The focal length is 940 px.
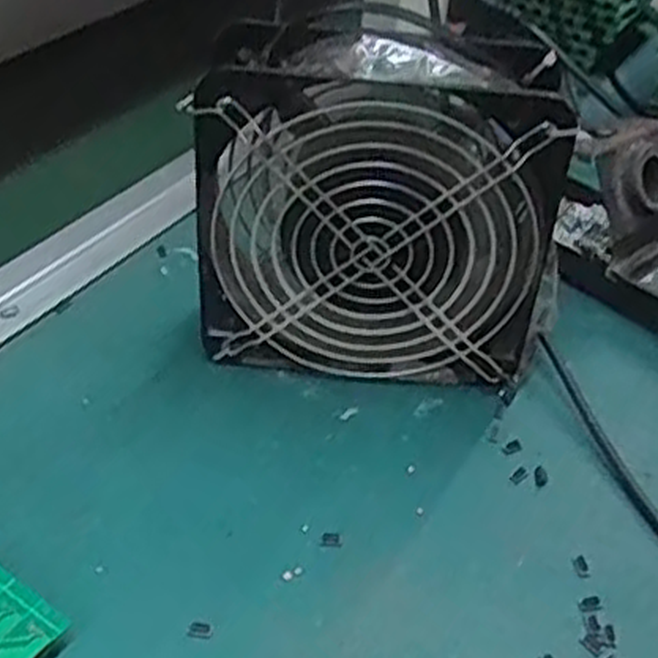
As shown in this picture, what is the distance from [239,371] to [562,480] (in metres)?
0.156

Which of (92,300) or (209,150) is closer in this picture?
(209,150)

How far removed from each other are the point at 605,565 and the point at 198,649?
16.2 cm

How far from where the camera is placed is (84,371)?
44.6 centimetres

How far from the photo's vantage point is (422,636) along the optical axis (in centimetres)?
34.5

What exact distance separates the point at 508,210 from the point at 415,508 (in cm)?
13.0

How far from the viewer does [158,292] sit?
493mm

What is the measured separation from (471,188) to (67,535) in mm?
211

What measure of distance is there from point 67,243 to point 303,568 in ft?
0.770

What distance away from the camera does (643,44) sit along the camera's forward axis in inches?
25.46

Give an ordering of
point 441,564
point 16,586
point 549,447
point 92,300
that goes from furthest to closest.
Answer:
point 92,300
point 549,447
point 441,564
point 16,586

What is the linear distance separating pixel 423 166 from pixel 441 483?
0.441 feet

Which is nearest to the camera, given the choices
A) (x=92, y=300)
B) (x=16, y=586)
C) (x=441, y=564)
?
(x=16, y=586)

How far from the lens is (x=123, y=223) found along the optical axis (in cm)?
51.5

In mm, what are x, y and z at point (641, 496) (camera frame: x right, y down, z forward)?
(135, 72, 403)

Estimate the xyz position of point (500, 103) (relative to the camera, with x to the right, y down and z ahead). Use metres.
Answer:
(0.066, -0.087, 0.360)

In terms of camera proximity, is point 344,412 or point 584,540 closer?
point 584,540

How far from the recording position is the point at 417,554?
37.4cm

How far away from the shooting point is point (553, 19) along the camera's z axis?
72.0cm

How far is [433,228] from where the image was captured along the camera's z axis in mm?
393

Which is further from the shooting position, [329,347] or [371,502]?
[329,347]

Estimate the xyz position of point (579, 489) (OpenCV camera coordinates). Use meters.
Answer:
(0.108, 0.069, 0.404)

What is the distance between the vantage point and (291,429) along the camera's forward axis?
1.384ft
